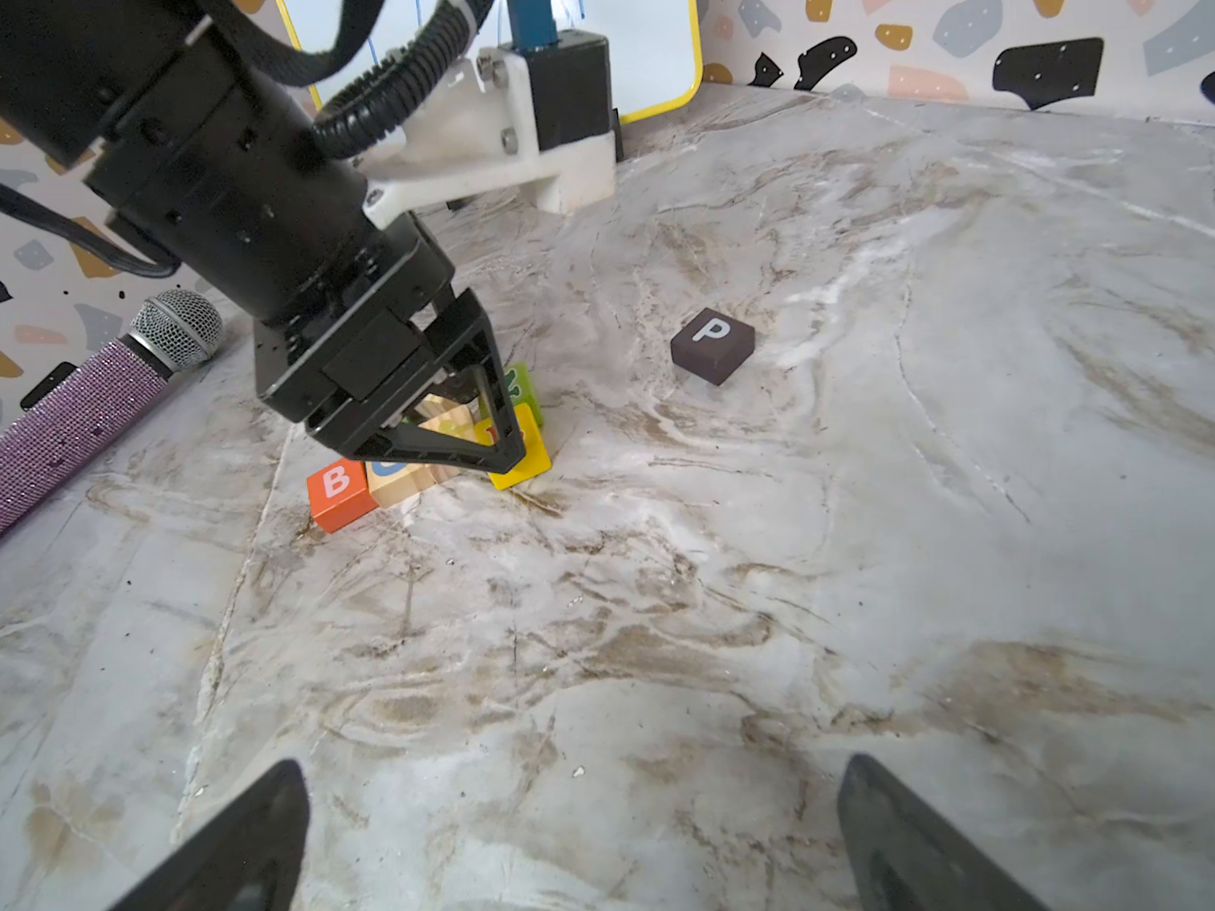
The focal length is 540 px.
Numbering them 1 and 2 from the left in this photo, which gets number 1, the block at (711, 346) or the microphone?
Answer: The microphone.
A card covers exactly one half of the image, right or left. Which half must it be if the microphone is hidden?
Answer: Left.
